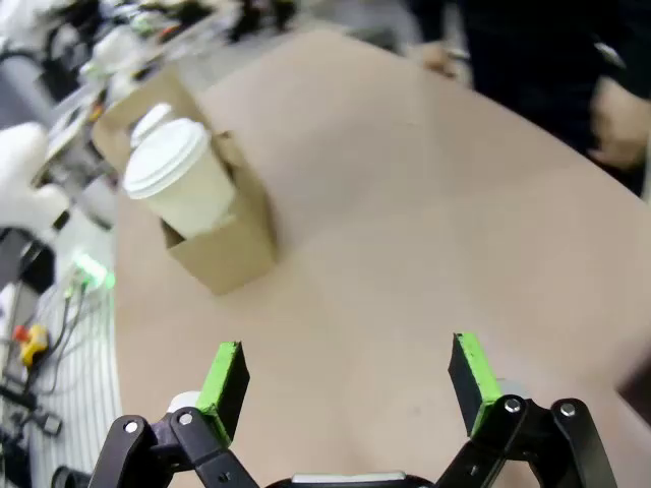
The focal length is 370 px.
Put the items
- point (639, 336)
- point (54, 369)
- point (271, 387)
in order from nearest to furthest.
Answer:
point (639, 336), point (271, 387), point (54, 369)

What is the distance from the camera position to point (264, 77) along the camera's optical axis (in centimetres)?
75.9

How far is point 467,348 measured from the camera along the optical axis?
0.12 metres

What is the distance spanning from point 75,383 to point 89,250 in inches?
11.98

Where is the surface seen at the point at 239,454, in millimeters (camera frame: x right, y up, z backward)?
(-77, -182, -293)

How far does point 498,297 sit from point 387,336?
10.2cm

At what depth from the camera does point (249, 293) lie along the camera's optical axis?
400mm

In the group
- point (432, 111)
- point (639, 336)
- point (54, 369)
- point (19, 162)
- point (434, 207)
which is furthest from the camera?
point (54, 369)

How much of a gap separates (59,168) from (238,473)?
247.1 cm

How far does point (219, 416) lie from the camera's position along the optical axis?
0.10 m

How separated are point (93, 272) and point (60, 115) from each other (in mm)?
2669

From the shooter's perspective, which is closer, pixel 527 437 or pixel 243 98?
pixel 527 437

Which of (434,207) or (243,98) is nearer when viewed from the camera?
(434,207)

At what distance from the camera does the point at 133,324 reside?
448 millimetres

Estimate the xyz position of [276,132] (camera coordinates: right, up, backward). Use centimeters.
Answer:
(-8.1, 19.6, -58.4)

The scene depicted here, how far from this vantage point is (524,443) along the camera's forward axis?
0.08 m

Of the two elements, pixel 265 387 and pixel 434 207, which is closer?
pixel 265 387

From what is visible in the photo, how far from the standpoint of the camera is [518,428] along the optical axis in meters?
0.08

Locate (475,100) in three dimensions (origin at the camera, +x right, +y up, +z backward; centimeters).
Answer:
(20.5, 20.8, -44.9)

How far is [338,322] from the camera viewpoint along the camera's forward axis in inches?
13.27

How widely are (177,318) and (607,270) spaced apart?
1.511 feet

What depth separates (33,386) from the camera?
667 mm

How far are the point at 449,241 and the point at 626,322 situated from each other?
0.18 m
